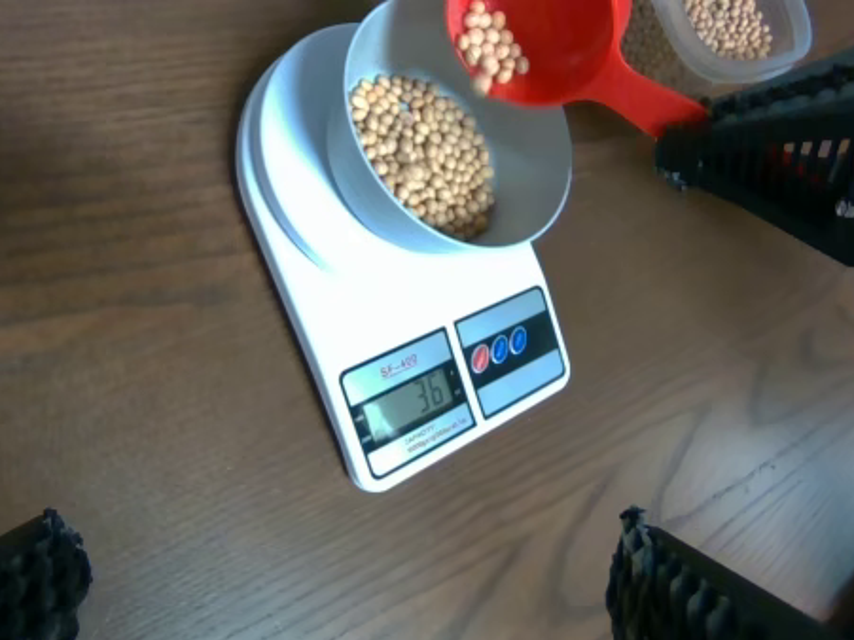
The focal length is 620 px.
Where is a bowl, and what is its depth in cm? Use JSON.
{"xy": [400, 46], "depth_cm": 29.6}
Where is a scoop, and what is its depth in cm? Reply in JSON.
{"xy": [569, 31], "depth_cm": 22.5}
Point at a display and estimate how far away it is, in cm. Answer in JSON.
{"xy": [421, 396], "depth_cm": 31.2}
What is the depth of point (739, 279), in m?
0.483
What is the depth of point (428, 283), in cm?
31.9
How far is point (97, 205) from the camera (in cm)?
27.7
